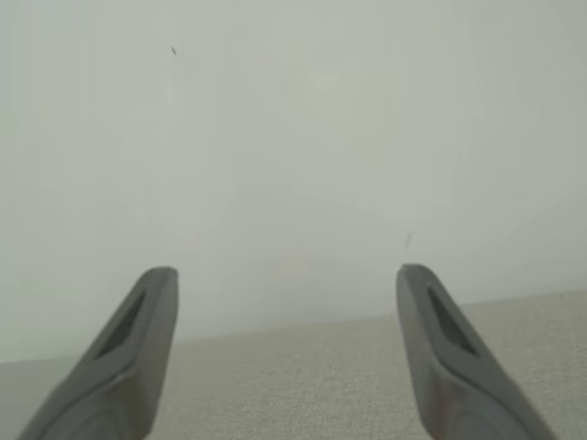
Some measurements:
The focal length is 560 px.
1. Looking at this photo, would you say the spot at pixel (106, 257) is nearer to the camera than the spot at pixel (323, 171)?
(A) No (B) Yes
(A) No
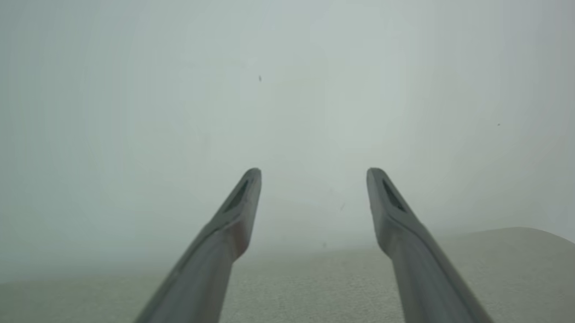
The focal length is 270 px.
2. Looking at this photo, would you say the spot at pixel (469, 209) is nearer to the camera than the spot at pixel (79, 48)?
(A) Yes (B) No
(B) No
